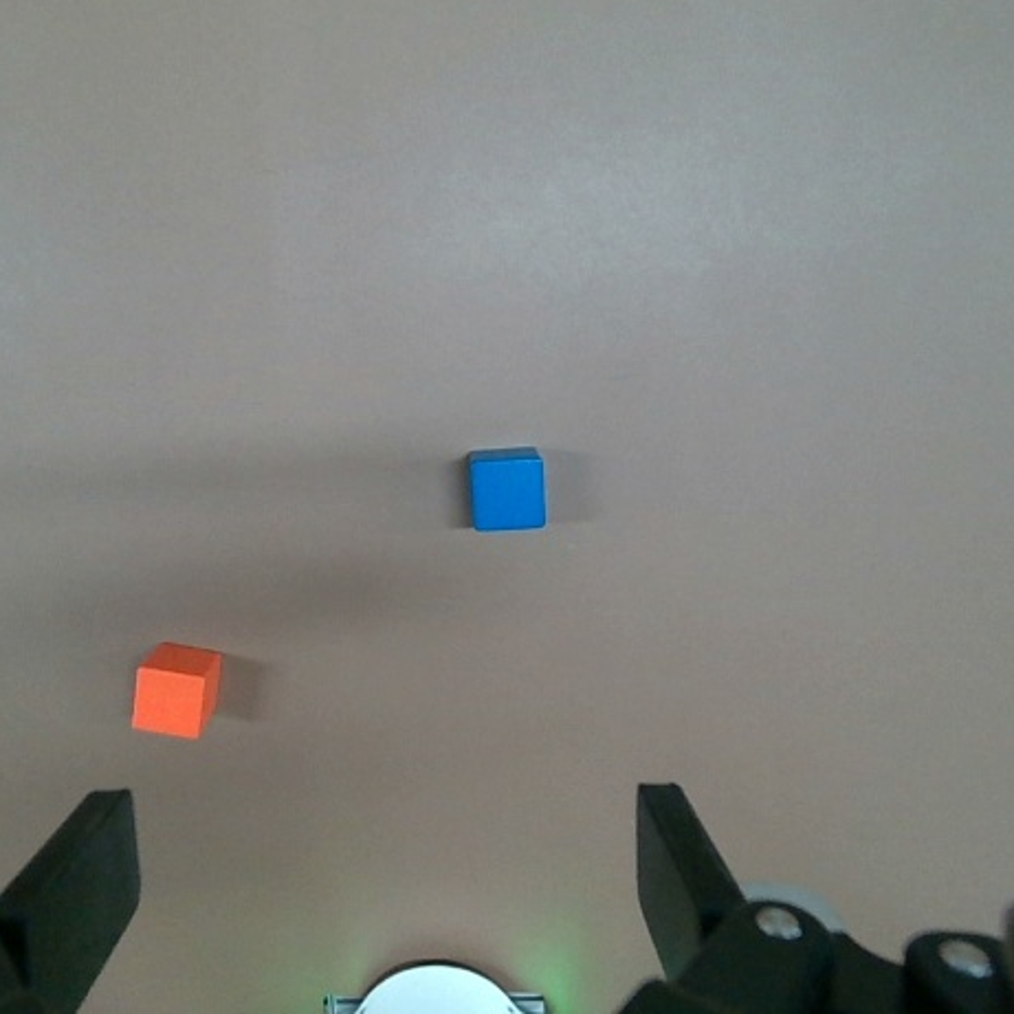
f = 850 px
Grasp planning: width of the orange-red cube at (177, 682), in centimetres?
5.6 centimetres
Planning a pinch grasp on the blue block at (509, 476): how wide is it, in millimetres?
49 millimetres
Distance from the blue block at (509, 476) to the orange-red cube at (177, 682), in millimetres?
283 millimetres
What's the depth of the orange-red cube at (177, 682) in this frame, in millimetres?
615 millimetres
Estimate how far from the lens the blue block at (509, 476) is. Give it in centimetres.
57.8 centimetres
